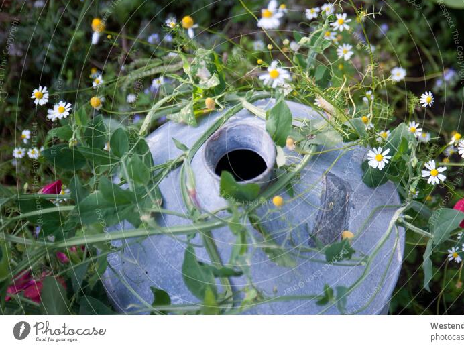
How far back from the lens is the green leaf at pixel (196, 275) in cm? Tell me briefly. -> Roughly 58.3 cm from the viewpoint.
